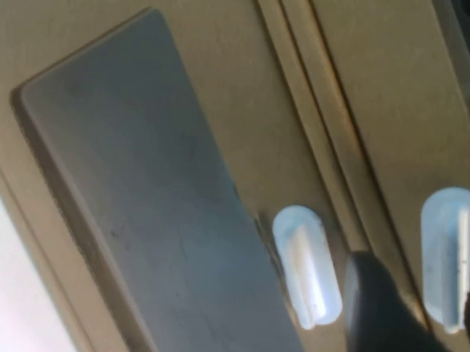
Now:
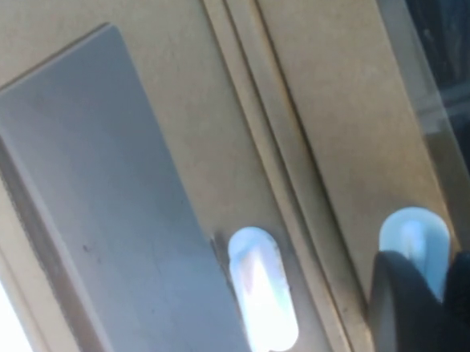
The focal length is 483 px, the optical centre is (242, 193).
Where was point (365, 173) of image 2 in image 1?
[412, 152]
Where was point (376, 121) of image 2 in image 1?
[424, 101]
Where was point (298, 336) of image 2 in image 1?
[341, 309]
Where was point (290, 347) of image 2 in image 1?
[334, 320]
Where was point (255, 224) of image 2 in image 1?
[300, 202]
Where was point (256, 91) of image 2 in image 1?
[303, 73]
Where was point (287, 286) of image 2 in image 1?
[331, 262]
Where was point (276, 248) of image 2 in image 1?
[321, 225]
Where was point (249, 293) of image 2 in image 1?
[295, 268]
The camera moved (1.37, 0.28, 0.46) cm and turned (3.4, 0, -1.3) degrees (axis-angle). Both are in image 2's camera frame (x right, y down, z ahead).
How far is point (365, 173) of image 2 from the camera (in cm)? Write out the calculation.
Same point in image 1: (412, 152)
Lens distortion: small
Without the rotation = (412, 152) rotated by (-3.4, 0, 1.3) degrees = (412, 185)
Parallax in x = 412 − 365 = 47 px
Pixels from centre = 412 − 242 = 170 px
Depth = (focal length × move right − pixels from centre × move ahead) / parallax = (483 × 1.37 − 170 × 0.46) / 47 = (661.71 − 78.2) / 47 = 583.51 / 47 = 12.4 cm
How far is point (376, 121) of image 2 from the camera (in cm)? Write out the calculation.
Same point in image 1: (424, 101)
Lens distortion: small
Without the rotation = (424, 101) rotated by (-3.4, 0, 1.3) degrees = (424, 134)
Parallax in x = 424 − 376 = 48 px
Pixels from centre = 424 − 242 = 182 px
Depth = (focal length × move right − pixels from centre × move ahead) / parallax = (483 × 1.37 − 182 × 0.46) / 48 = (661.71 − 83.72) / 48 = 577.99 / 48 = 12.0 cm
